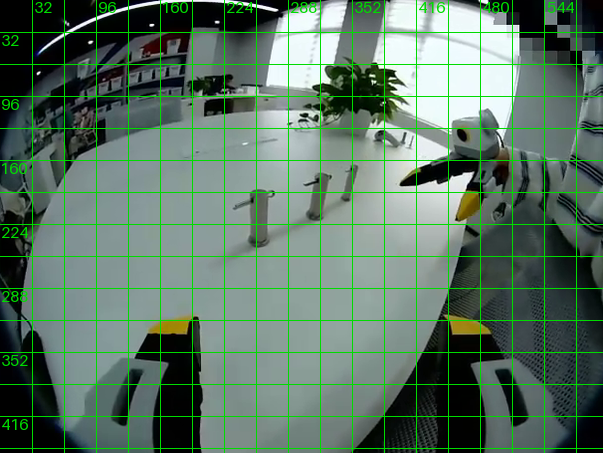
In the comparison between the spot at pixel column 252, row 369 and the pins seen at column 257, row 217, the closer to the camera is the spot at pixel column 252, row 369.
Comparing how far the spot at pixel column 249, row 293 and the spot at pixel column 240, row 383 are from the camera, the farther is the spot at pixel column 249, row 293.
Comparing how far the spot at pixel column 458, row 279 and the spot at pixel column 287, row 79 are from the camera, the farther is the spot at pixel column 287, row 79.
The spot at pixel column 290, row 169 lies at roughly 0.435 metres from the camera.
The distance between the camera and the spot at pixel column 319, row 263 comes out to 0.235 metres.
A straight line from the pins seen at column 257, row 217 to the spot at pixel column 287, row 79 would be 3.958 metres long.
